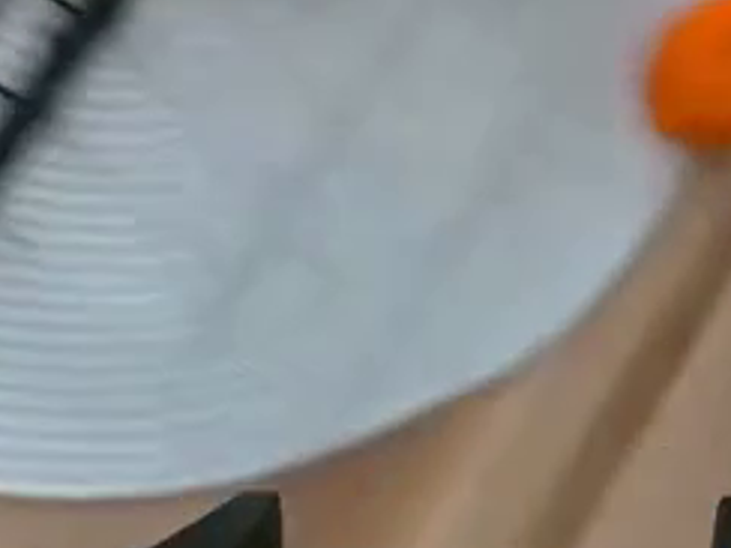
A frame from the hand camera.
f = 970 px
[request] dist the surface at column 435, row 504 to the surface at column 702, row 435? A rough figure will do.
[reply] 0.08 meters
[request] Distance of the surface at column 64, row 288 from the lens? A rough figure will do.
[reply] 0.26 meters
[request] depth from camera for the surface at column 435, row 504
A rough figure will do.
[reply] 0.27 meters
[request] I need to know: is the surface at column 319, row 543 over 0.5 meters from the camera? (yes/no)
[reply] no
